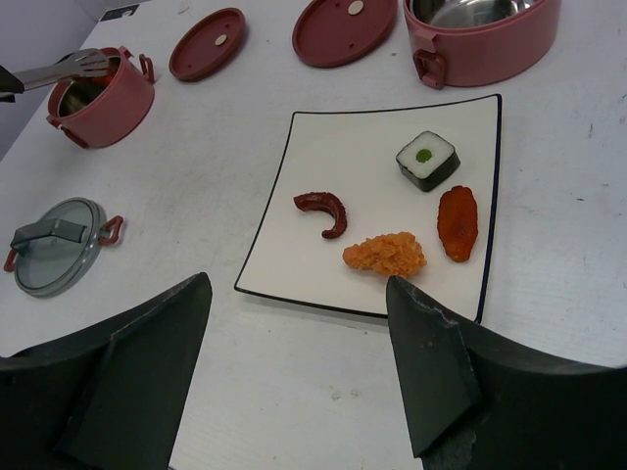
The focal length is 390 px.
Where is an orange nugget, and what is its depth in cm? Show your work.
Position in the image: (458, 217)
Endpoints: (437, 224), (477, 224)
Span in the image = 477 - 437 = 40 px
Real span ~ 3.1 cm
Depth = focal length * real span / span in the image = 390 * 3.1 / 40 = 30.2 cm
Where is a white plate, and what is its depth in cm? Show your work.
Position in the image: (340, 154)
Endpoints: (270, 195), (495, 208)
Span in the image = sqrt((495 - 270)**2 + (208 - 195)**2) = 225 px
Real span ~ 21.8 cm
Depth = focal length * real span / span in the image = 390 * 21.8 / 225 = 37.8 cm
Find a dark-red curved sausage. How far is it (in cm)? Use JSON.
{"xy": [312, 201], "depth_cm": 37.1}
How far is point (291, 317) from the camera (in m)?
0.35
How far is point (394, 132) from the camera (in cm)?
39.3
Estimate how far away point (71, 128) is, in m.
0.57
